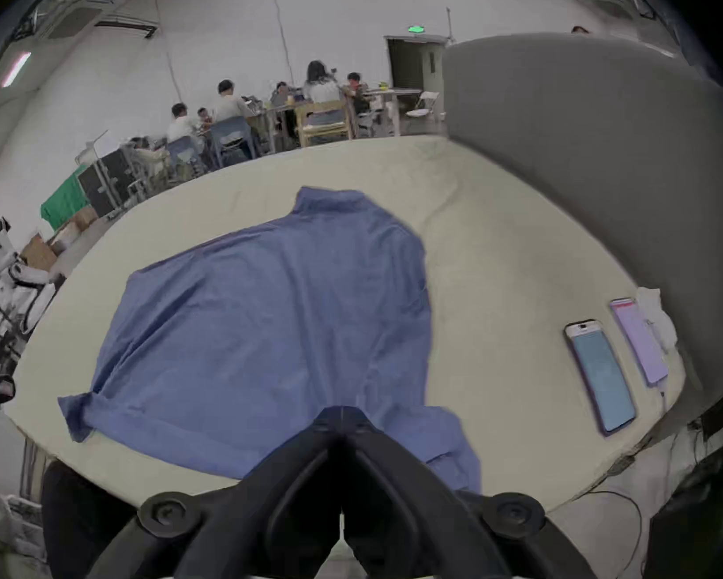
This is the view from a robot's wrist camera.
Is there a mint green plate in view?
no
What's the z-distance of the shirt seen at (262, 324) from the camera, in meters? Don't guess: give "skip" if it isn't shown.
0.332
